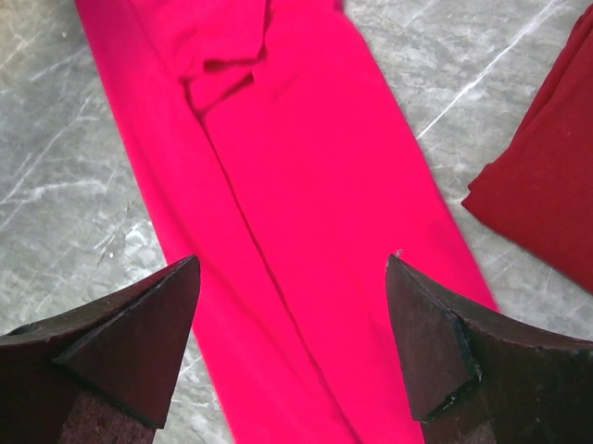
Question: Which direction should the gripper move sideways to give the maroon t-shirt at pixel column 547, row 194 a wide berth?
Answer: Left

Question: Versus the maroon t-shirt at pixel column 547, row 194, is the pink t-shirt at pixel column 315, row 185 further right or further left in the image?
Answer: Left

